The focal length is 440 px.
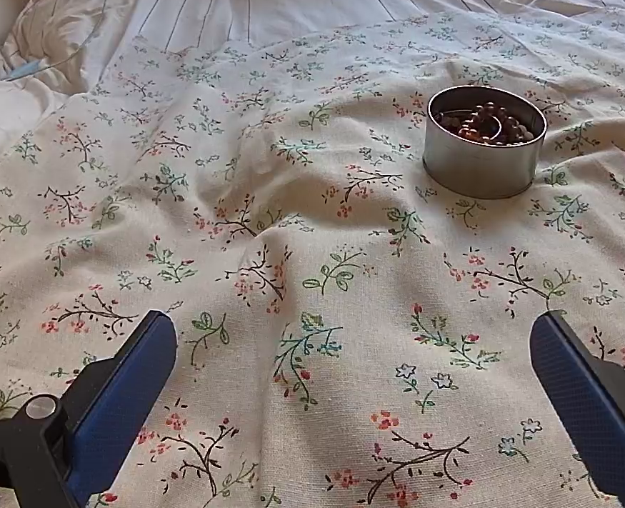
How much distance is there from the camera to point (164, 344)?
114 millimetres

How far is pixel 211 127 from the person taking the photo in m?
0.448

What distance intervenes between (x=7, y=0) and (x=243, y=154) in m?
0.784

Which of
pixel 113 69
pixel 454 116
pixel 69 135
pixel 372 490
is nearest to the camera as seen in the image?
pixel 372 490

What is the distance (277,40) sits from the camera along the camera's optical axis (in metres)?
0.637

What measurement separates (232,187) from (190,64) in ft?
1.136

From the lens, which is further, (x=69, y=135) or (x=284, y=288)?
(x=69, y=135)

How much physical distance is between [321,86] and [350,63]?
0.070m

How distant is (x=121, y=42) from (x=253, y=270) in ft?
1.733

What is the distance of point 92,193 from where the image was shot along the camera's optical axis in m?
0.367

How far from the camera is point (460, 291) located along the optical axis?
0.822ft

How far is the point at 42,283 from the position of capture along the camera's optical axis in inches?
10.15

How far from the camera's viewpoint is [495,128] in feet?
1.090

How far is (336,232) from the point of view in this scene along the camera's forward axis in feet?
0.943

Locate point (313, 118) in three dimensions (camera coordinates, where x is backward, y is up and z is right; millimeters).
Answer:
(-383, 121, 0)

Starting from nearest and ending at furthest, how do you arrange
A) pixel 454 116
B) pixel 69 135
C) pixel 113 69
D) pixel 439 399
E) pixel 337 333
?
pixel 439 399
pixel 337 333
pixel 454 116
pixel 69 135
pixel 113 69

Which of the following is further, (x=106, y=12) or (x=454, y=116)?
(x=106, y=12)

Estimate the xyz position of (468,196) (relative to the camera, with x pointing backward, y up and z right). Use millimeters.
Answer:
(-320, 42, 119)

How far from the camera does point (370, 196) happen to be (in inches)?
11.57

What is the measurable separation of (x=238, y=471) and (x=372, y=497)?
62 millimetres

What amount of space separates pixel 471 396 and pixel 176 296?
0.185 metres

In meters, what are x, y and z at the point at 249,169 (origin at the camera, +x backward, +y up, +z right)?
(-0.361, 0.069, -0.053)

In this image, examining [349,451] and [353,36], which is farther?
[353,36]
